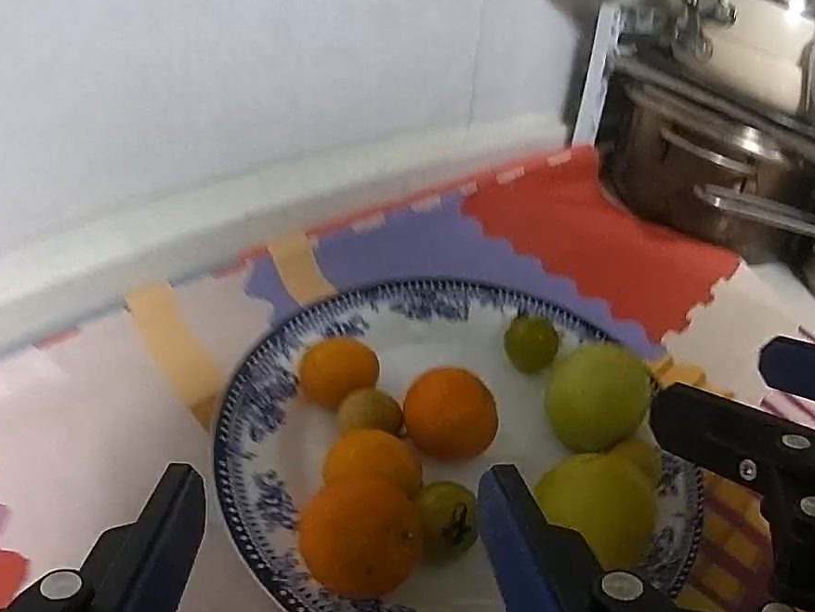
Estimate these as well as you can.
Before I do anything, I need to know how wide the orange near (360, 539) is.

Around 4.0cm across.

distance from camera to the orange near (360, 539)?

Around 16.5cm.

